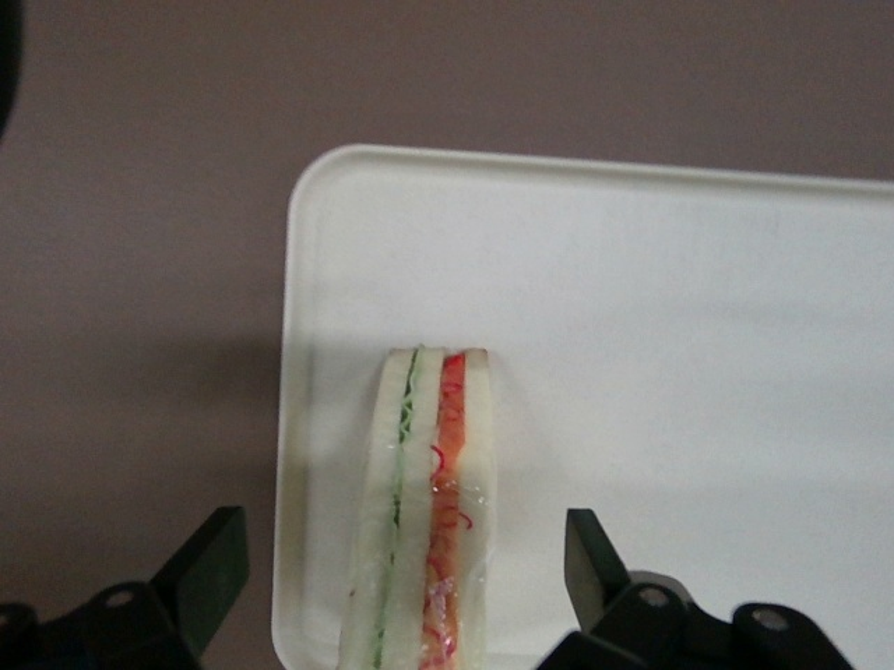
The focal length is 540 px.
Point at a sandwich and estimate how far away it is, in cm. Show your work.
Pixel: (428, 517)
Edge pixels: (361, 505), (493, 515)
Span in the image = √((493 - 361)² + (515 - 505)²) = 132 px
True span ≈ 4.5 cm
Depth = focal length · true span / span in the image = 540 · 4.5 / 132 = 18.4 cm
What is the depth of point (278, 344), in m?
0.267
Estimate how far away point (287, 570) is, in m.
0.270
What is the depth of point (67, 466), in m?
0.271
